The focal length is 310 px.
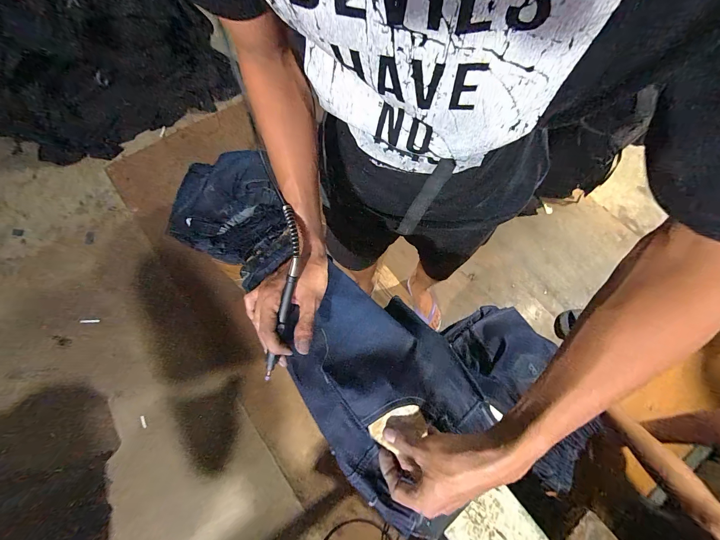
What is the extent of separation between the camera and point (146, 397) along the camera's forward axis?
130.1 centimetres

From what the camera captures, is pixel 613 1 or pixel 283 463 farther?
pixel 283 463

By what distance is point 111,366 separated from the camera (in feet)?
4.364

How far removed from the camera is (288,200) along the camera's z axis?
409 millimetres

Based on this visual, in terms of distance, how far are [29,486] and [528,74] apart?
168.6 centimetres

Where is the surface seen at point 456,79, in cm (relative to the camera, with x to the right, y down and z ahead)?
(7.6, -15.0, 24.6)

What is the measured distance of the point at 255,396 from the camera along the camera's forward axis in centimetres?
121.3

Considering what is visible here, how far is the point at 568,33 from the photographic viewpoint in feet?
0.633

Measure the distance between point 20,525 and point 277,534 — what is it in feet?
2.730

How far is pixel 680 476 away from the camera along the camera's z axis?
3.096 ft

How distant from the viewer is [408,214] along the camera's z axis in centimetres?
47.4

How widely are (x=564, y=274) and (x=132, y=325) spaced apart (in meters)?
2.156

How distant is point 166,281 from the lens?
1.539m

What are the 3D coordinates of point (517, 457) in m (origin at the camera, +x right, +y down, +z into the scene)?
(0.133, 0.158, 0.262)

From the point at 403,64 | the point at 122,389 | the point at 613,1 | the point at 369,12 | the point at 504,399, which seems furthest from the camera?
the point at 122,389

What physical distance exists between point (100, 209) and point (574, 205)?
2403 millimetres

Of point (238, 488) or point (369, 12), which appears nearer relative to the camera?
point (369, 12)

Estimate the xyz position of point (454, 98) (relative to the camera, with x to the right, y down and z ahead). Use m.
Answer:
(0.081, -0.147, 0.267)

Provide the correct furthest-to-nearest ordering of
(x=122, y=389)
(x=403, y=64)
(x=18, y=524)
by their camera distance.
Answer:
(x=122, y=389), (x=18, y=524), (x=403, y=64)

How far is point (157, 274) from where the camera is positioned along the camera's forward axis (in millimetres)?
1501

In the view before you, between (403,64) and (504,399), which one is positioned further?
(504,399)

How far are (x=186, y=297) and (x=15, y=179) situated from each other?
0.934 meters

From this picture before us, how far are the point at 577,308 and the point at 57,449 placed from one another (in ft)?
6.945
